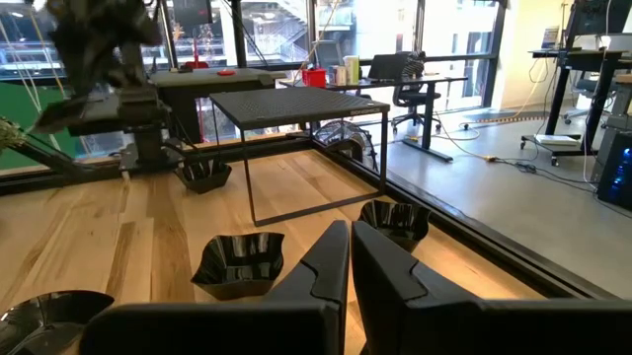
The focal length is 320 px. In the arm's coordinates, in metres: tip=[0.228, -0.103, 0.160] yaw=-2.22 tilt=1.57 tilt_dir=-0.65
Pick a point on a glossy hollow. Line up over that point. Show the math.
Glossy hollow: at (240, 267)
Going straight down, the gripper lands: below the image
Error right in the image ≈ -0.109 m
Error up in the image ≈ 0.203 m
Image right, in the arm's axes = (cos(yaw), sin(yaw)) = (cos(-2.22), sin(-2.22)) = (-0.605, -0.797)
Image up, in the arm's axes = (-sin(yaw), cos(yaw)) = (0.797, -0.605)
Move = error right * image right + error up * image up = -0.109 * (-0.605, -0.797) + 0.203 * (0.797, -0.605) = (0.228, -0.036) m
Goal = tip + move = (0.228, -0.103) + (0.228, -0.036) = (0.456, -0.139) m
Distance to move = sqrt(0.228^2 + (-0.036)^2) = 0.231 m
Lined up before moving (within 0.02 m)? 0.231 >= 0.02, so no
